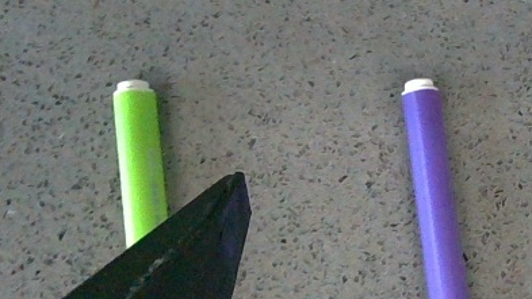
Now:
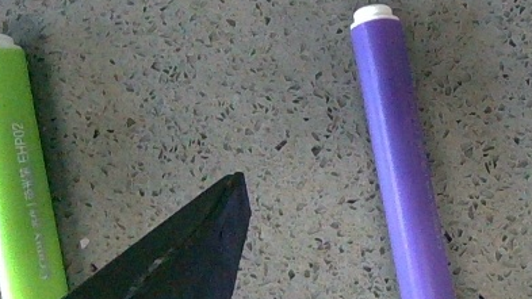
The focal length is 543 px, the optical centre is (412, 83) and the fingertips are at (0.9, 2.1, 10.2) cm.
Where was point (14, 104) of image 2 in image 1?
[146, 133]
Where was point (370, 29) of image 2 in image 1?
[418, 96]
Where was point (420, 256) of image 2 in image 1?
[446, 264]
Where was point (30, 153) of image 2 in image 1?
[156, 171]
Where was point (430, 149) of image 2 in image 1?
[455, 188]
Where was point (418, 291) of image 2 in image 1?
[443, 291]
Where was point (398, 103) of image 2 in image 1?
[435, 151]
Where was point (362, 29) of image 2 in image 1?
[411, 95]
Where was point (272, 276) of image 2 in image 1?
[330, 279]
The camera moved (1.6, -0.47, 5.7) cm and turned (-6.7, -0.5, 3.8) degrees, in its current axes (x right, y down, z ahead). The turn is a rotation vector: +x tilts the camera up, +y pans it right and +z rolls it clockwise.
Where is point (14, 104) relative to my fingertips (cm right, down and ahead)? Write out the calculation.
In image 1: (146, 133)
Lens distortion: small
Corrected for the turn = (146, 133) rotated by (6.7, 0.5, -3.8) degrees = (155, 87)
Parallax in x = 155 - 14 = 141 px
Pixels from centre = 155 - 412 = -257 px
Depth = (focal length * move right - pixels from centre * move ahead) / parallax = (543 * 1.6 - (-257) * 5.7) / 141 = (868.8 - (-1464.9)) / 141 = 2333.7 / 141 = 16.6 cm
Right of the camera ≈ -12.4 cm
Down from the camera ≈ 0.7 cm
Offset = (right, down, depth) - fingertips = (-12.4, 0.7, 16.6) - (0.9, 2.1, 10.2) = (-13.3, -1.4, 6.4) cm
Would the fingertips close on that exact spot? no
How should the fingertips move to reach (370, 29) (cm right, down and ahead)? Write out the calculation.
In image 1: (418, 96)
Lens distortion: small
Corrected for the turn = (418, 96) rotated by (6.7, 0.5, -3.8) degrees = (422, 32)
Parallax in x = 422 - 370 = 52 px
Pixels from centre = 422 - 412 = 10 px
Depth = (focal length * move right - pixels from centre * move ahead) / parallax = (543 * 1.6 - 10 * 5.7) / 52 = (868.8 - 57) / 52 = 811.8 / 52 = 15.6 cm
Right of the camera = (x - centre x) * depth / focal length = (370 - 412) * 15.6 / 543 = -1.2 cm
Down from the camera = (y - centre y) * depth / focal length = (29 - 83) * 15.6 / 543 = -1.6 cm
Offset = (right, down, depth) - fingertips = (-1.2, -1.6, 15.6) - (0.9, 2.1, 10.2) = (-2.1, -3.7, 5.4) cm
Would the fingertips close on that exact spot? no
